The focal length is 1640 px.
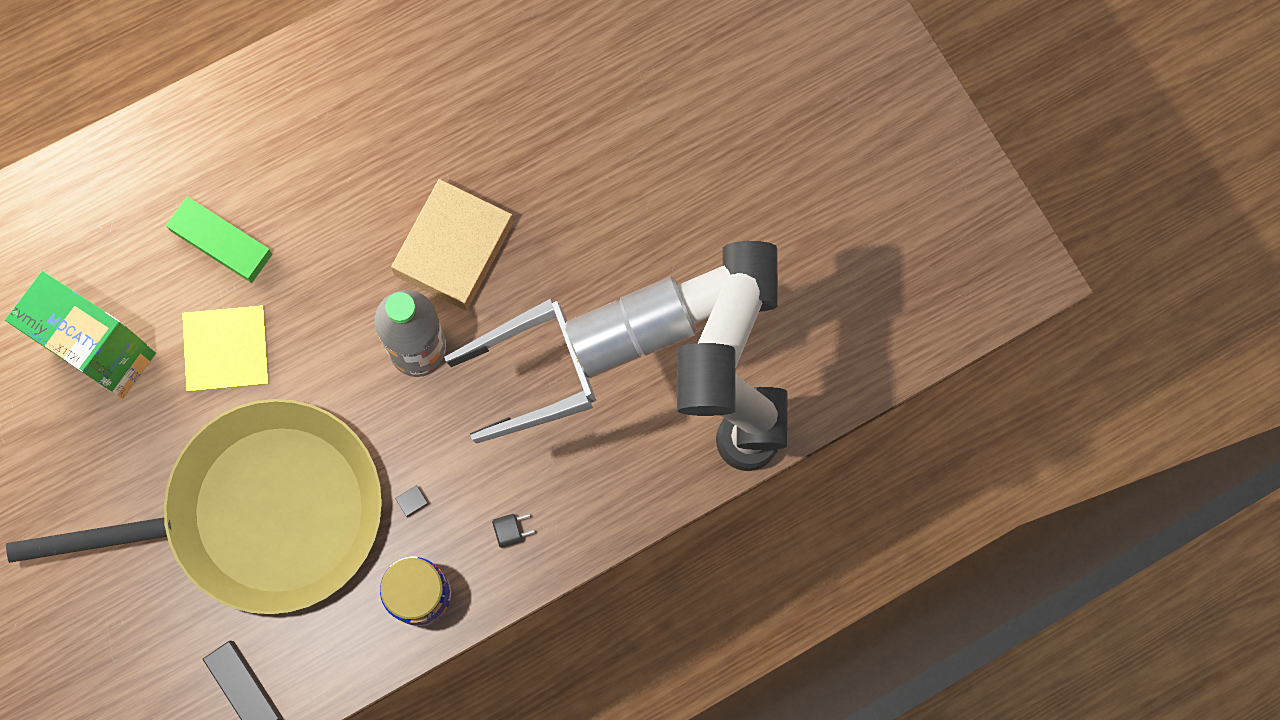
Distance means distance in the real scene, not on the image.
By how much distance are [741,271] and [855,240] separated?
0.389 meters

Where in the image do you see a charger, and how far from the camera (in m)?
[509, 530], 1.856 m

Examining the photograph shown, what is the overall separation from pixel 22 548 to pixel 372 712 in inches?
37.37

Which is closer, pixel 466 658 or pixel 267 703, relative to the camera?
pixel 267 703

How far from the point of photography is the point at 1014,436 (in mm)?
2757

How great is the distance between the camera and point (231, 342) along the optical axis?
189.7 centimetres

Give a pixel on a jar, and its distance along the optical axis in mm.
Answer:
(415, 591), 1749 mm

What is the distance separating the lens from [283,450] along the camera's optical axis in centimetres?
187.7

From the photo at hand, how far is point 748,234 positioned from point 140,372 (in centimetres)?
72.7

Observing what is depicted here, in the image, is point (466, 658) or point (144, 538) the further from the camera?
point (466, 658)

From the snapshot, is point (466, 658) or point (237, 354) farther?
point (466, 658)

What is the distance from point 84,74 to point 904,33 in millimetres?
1508

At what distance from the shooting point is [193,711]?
181.8cm

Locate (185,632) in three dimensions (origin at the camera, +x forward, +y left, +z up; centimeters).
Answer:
(183.5, 50.9, -30.5)

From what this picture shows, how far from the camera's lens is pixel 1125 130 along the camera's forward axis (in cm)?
287.7

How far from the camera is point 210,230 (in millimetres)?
1904

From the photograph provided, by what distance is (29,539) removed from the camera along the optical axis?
5.856ft

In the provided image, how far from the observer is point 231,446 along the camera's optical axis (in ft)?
6.151

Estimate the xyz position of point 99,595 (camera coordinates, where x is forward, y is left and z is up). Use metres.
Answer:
(1.839, 0.606, -0.264)
